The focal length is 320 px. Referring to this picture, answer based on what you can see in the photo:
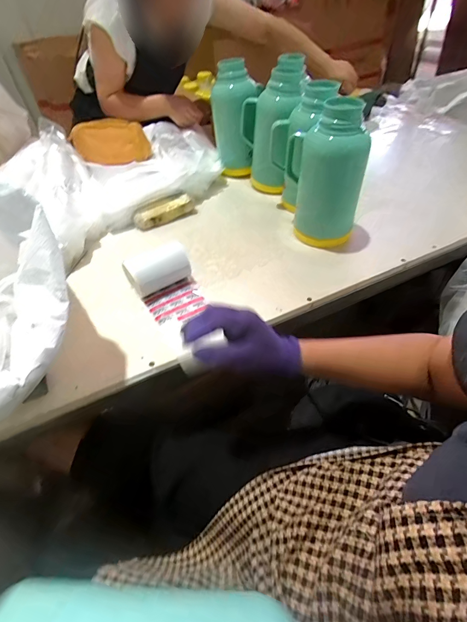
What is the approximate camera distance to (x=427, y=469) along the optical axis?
0.940 feet

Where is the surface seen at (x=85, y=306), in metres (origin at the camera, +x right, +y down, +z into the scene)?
(-0.287, -0.008, 0.618)

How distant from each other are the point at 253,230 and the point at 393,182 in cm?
53.3

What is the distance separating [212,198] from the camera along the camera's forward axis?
0.859 m

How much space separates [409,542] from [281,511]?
0.212 meters

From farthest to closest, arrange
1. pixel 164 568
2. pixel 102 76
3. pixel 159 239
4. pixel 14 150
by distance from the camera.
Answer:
pixel 102 76
pixel 14 150
pixel 159 239
pixel 164 568

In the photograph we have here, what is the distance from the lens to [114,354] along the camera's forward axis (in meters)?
0.552

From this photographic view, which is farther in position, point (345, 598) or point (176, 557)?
point (176, 557)

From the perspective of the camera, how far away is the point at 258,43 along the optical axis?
0.950 m

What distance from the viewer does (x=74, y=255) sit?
676 mm

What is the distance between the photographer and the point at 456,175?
992mm

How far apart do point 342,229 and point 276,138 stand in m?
0.249

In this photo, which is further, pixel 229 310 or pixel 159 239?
pixel 159 239

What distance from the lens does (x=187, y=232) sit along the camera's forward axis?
752mm

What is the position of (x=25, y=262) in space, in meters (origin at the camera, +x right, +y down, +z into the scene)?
(-0.261, -0.061, 0.400)

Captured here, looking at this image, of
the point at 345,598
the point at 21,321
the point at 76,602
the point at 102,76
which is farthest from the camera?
the point at 102,76

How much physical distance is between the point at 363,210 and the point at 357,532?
72.3 centimetres

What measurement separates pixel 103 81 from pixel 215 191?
1.685 ft

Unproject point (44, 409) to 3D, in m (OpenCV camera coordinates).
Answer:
(-0.298, 0.155, 0.503)

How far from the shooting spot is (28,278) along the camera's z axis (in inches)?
15.71

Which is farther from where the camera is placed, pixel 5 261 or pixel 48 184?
pixel 48 184

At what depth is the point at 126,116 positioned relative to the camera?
40.62 inches

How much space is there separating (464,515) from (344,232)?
1.980 ft
